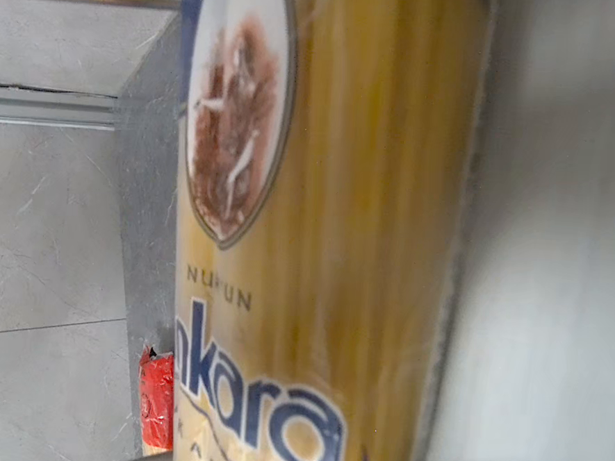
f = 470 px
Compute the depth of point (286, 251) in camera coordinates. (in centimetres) roughly 8.8 centimetres
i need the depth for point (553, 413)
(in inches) roughly 3.1 inches
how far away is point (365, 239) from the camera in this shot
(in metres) roughly 0.080 metres
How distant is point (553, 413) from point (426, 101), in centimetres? roughly 4.9 centimetres
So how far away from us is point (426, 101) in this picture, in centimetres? roughly 7.9 centimetres
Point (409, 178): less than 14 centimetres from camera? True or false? true
